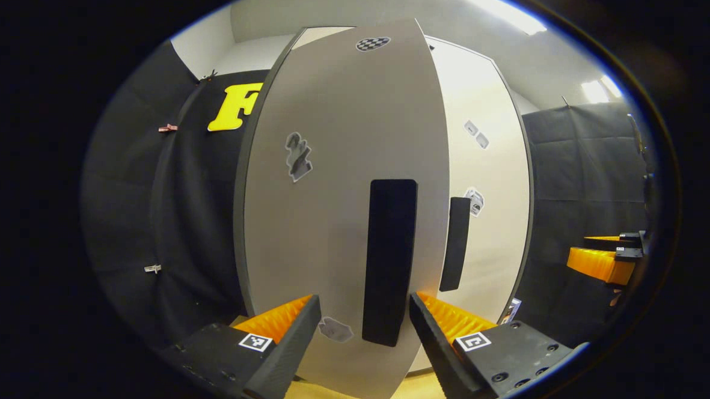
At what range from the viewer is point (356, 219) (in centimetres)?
15.4

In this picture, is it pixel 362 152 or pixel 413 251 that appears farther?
pixel 362 152

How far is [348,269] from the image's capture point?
0.155m

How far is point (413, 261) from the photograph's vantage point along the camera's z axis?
130 mm

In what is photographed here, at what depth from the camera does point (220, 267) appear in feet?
2.028

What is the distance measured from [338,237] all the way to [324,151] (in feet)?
0.296

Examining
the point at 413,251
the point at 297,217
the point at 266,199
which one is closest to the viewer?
the point at 413,251

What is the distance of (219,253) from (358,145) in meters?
0.791

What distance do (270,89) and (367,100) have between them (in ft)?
0.611

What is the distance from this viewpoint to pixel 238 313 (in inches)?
24.38

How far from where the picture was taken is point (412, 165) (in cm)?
13.7

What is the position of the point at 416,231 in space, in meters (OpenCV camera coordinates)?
(0.044, 0.026, 0.131)

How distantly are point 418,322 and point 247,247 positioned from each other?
0.225 metres

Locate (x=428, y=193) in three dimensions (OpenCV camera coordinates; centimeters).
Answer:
(5.2, -0.5, 13.0)

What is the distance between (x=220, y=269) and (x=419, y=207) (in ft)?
2.786

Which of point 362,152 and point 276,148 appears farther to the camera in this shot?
point 276,148

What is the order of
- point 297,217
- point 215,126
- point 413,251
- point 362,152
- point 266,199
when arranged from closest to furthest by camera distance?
point 413,251, point 362,152, point 297,217, point 266,199, point 215,126

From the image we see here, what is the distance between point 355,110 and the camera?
16.2 cm

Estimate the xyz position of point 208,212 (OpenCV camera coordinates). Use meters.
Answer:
(-0.598, 0.050, 0.614)

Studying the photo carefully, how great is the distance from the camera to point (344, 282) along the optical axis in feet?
0.514

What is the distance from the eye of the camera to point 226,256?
63.2 centimetres

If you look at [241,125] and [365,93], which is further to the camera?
[241,125]

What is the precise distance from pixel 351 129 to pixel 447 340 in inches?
7.40
